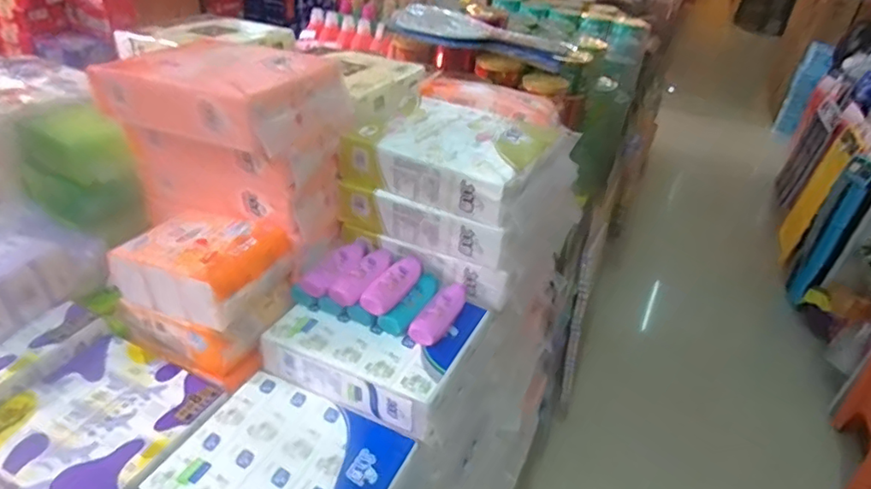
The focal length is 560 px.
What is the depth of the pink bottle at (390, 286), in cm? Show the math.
Endpoints: (418, 259), (366, 311)
Actual size: about 13.4 cm
Apparent size = sqrt((418 - 366)^2 + (311 - 259)^2) = 74 px
Distance from the camera = focal length * actual size / apparent size = 560 * 13.4 / 74 = 101.4 cm
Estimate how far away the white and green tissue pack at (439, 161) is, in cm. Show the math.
Endpoints: (347, 136), (531, 177)
Actual size: about 38.4 cm
Apparent size = sqrt((531 - 347)^2 + (177 - 136)^2) = 189 px
Distance from the camera = focal length * actual size / apparent size = 560 * 38.4 / 189 = 113.8 cm
